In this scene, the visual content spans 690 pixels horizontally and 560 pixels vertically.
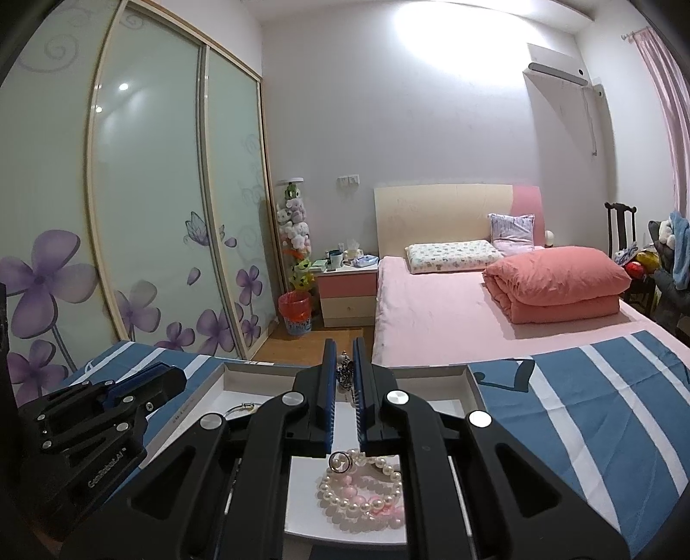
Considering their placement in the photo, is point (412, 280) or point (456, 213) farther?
point (456, 213)

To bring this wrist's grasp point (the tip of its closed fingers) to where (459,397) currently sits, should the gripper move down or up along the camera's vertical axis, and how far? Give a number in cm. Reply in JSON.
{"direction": "down", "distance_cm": 9.7}

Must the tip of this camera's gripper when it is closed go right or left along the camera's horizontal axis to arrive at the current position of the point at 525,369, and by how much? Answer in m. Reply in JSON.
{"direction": "right", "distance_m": 0.238}

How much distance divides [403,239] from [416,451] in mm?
2009

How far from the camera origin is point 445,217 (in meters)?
1.887

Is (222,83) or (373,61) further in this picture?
(373,61)

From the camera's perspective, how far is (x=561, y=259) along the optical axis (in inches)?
34.29

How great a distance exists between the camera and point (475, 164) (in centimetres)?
177.8

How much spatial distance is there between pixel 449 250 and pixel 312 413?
5.970 ft

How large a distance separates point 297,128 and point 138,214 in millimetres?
1518

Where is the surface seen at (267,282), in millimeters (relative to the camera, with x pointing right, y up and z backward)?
(-609, -26, -2047)

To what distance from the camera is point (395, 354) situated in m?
0.885

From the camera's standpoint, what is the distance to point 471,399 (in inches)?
9.39

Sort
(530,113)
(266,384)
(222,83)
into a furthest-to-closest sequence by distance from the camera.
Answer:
(530,113) > (222,83) > (266,384)

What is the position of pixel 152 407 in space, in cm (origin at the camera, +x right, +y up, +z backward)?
(-10.2, -6.8, -10.2)

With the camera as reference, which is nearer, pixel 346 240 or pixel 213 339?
pixel 213 339

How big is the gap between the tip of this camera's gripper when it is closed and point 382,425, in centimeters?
6.1

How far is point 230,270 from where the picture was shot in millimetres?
1539

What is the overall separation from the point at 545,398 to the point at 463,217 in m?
1.871

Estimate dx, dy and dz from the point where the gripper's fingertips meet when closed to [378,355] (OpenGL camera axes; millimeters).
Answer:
(119, -230, -781)

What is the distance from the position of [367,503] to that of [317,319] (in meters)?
1.985

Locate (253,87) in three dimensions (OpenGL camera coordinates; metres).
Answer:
(-0.767, 1.616, -1.709)

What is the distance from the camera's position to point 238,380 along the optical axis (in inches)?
12.74

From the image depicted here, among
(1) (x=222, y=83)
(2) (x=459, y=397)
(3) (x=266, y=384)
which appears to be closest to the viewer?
(2) (x=459, y=397)

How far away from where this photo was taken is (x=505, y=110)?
157.3 centimetres

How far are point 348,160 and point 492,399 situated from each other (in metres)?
2.009

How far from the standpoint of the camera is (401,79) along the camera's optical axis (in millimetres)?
1662
